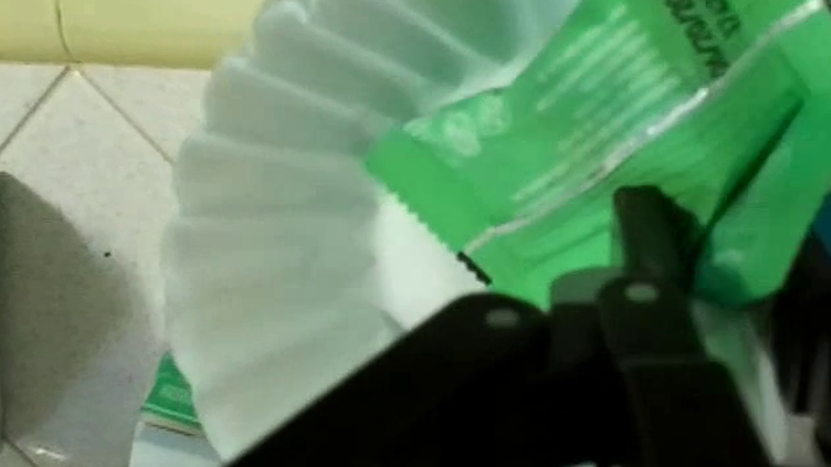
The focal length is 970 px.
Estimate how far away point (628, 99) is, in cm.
16.1
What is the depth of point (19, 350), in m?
0.28
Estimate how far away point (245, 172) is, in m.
0.19
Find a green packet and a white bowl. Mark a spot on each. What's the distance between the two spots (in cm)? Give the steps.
Green packet: at (647, 84), depth: about 15.9 cm
White bowl: at (268, 232), depth: about 19.3 cm
Gap across the image: about 7.6 cm
Depth gap = 19.3 - 15.9 = 3.4 cm
Straight-line distance = sqrt(gap across the image^2 + depth gap^2) = sqrt(7.6^2 + 3.4^2) = 8.3 cm
